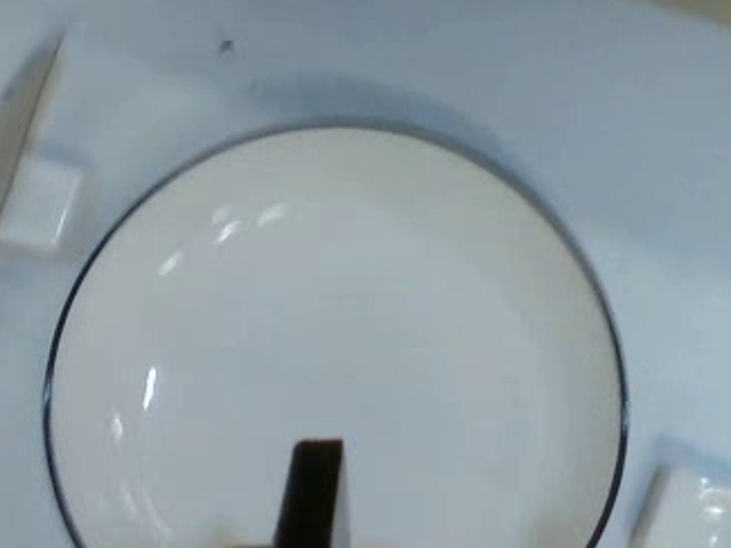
Question: I'd like the distance from the camera to point x=253, y=50. Use inches.
Answer: 18.8 inches

Question: Could you estimate how far point x=172, y=118 is from the camera? Use inches.
Answer: 18.7 inches

Question: I want to know how far point x=472, y=443 is from the camera. Use inches.
Answer: 17.2 inches

Question: Depth estimate for point x=32, y=181, please. Use inches.
Answer: 18.1 inches

Question: Depth estimate for point x=438, y=170, please. Use inches.
Answer: 17.1 inches

Question: How much distance lies between point x=617, y=287 and point x=172, y=118, point to point? Use inches.
Answer: 6.4 inches

Question: I'd like the distance from the camera to point x=436, y=246. Use inches.
Answer: 17.5 inches

